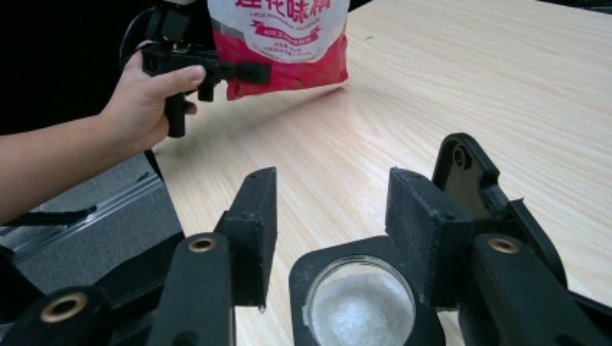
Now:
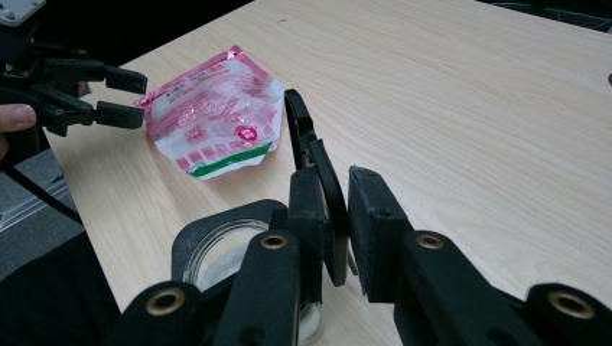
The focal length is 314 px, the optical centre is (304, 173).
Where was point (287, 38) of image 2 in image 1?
[376, 56]
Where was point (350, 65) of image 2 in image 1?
[445, 86]
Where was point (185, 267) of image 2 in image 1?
[305, 301]
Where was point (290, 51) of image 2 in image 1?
[380, 69]
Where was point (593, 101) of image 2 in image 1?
out of view
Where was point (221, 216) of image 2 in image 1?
[337, 250]
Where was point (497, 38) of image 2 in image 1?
out of view
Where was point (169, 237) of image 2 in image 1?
hidden
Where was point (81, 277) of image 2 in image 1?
hidden
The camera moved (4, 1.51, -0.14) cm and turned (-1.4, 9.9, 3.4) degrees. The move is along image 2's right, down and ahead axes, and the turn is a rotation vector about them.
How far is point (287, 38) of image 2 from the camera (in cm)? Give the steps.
Match in image 1: (376, 56)
Lens distortion: small
Without the rotation = (376, 56) rotated by (1.4, -9.9, -3.4) degrees = (314, 47)
Parallax in x = 314 - 287 = 27 px
Pixels from centre = 314 - 304 = 10 px
Depth = (focal length * move right - pixels from centre * move ahead) / parallax = (314 * 4 - 10 * (-0.14)) / 27 = (1256 - (-1.4)) / 27 = 1257.4 / 27 = 46.6 cm
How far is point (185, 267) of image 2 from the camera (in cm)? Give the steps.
Match in image 1: (305, 301)
Lens distortion: small
Without the rotation = (305, 301) rotated by (1.4, -9.9, -3.4) degrees = (258, 295)
Parallax in x = 258 - 185 = 73 px
Pixels from centre = 258 - 304 = -46 px
Depth = (focal length * move right - pixels from centre * move ahead) / parallax = (314 * 4 - (-46) * (-0.14)) / 73 = (1256 - 6.44) / 73 = 1249.56 / 73 = 17.1 cm
